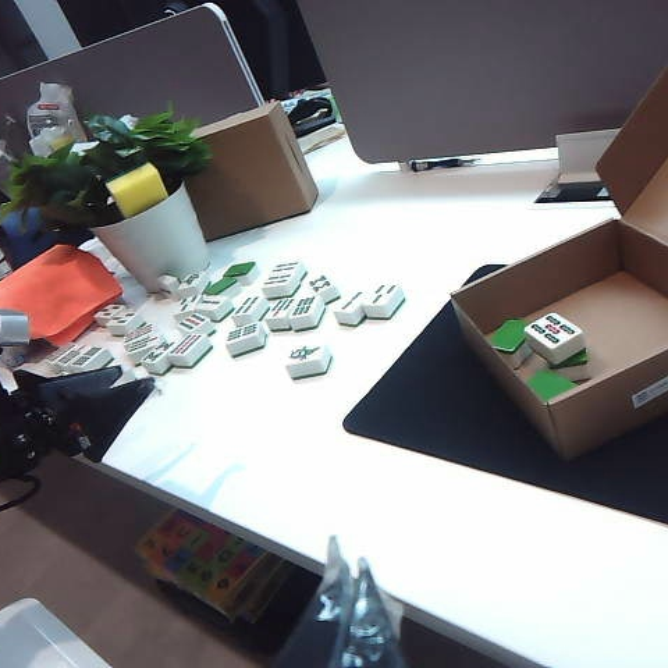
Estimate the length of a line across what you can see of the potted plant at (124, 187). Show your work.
Physical size ≈ 22.2 cm
Opposite edges: (99, 236), (163, 112)
Apparent size = √((163 − 99)² + (236 − 112)²) = 140 px
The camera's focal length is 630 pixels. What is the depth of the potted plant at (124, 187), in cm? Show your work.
Distance from the camera = focal length × physical size ÷ apparent size = 630 × 22.2 ÷ 140 = 99.9 cm
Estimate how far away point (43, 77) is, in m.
1.28
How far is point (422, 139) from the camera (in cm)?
106.7
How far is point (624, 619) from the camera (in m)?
0.37
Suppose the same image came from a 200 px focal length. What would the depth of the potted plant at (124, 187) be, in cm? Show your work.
Distance from the camera = focal length × physical size ÷ apparent size = 200 × 22.2 ÷ 140 = 31.7 cm
